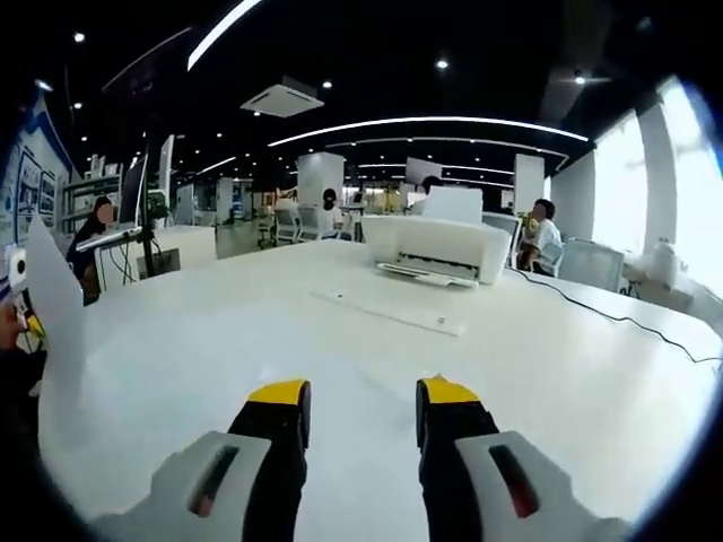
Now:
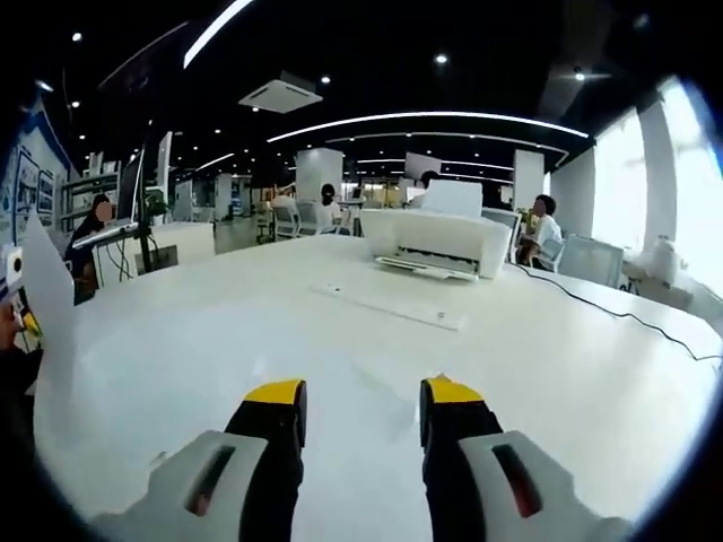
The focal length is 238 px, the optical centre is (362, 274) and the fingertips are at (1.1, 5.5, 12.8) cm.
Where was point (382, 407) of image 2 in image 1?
[383, 410]
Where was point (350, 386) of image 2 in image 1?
[353, 389]
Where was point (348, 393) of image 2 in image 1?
[350, 396]
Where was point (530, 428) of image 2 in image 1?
[528, 429]
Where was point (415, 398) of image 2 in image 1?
[411, 398]
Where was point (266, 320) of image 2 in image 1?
[269, 324]
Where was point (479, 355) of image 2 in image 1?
[478, 359]
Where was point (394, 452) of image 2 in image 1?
[393, 453]
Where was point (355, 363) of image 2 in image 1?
[358, 368]
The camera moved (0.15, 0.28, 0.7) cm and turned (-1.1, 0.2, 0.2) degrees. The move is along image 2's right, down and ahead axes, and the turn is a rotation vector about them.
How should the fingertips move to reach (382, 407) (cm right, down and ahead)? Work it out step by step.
In image 1: (383, 410)
Lens distortion: too large to triangulate
Depth by eye ≈ 18.3 cm
Right of the camera ≈ 1.7 cm
Down from the camera ≈ 11.6 cm
Offset = (right, down, depth) - fingertips = (1.7, 11.6, 18.3) - (1.1, 5.5, 12.8) = (0.6, 6.1, 5.5) cm
Between the fingers? no
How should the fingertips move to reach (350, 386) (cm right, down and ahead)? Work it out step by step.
In image 1: (353, 389)
Lens distortion: small
Without the rotation = (353, 389) rotated by (1.1, -0.2, -0.2) degrees = (353, 383)
Disparity in x = 353 - 350 = 3 px, too small to triangulate
Depth by eye ≈ 20.8 cm
Right of the camera ≈ -1.1 cm
Down from the camera ≈ 10.6 cm
Offset = (right, down, depth) - fingertips = (-1.1, 10.6, 20.8) - (1.1, 5.5, 12.8) = (-2.2, 5.1, 8.0) cm
Between the fingers? no
